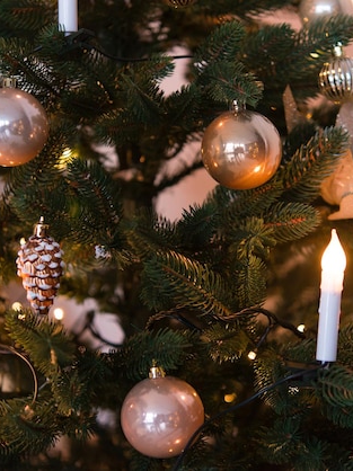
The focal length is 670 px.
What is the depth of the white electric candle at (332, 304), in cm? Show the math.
Edge pixels: (335, 229), (327, 363)
Physical span ≈ 9.5 cm
Apparent span = sqrt((335 - 327)^2 + (363 - 229)^2) = 134 px
Depth = focal length * physical span / apparent span = 670 * 9.5 / 134 = 47.5 cm
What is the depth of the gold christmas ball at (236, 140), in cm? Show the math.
Edge pixels: (235, 100), (235, 190)
Physical span ≈ 7.9 cm
Apparent span = 190 - 100 = 90 px
Depth = focal length * physical span / apparent span = 670 * 7.9 / 90 = 58.8 cm
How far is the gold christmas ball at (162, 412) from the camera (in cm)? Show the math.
Edge pixels: (187, 382), (136, 451)
Physical span ≈ 7.0 cm
Apparent span = sqrt((187 - 136)^2 + (451 - 382)^2) = 86 px
Depth = focal length * physical span / apparent span = 670 * 7.0 / 86 = 54.5 cm
